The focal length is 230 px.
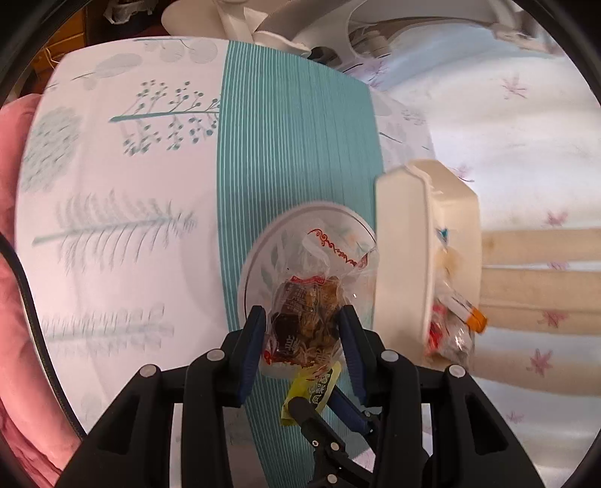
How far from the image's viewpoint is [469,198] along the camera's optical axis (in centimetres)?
34.3

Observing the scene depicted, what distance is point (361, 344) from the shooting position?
8.4 centimetres

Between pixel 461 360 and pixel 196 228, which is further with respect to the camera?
pixel 461 360

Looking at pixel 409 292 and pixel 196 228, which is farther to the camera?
pixel 409 292

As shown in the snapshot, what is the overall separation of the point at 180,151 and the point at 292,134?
11.8 cm

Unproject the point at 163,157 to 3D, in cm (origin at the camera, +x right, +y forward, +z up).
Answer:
(-11.4, 15.8, 8.2)

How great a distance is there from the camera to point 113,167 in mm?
135

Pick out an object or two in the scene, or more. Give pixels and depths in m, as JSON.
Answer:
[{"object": "dark green label", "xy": [311, 390], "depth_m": 0.144}]

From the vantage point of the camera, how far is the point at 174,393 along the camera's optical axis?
2.45 inches

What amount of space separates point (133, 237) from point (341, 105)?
0.29 meters

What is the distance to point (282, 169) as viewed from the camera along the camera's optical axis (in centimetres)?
21.8

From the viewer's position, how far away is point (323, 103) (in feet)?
0.81

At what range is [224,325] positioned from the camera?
0.19 meters

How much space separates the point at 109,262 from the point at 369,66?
0.78m

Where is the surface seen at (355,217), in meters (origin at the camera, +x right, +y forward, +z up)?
(0.068, 0.272, 0.045)

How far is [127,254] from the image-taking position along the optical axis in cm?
14.7

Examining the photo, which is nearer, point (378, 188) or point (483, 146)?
point (378, 188)

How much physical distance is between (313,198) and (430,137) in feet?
1.26
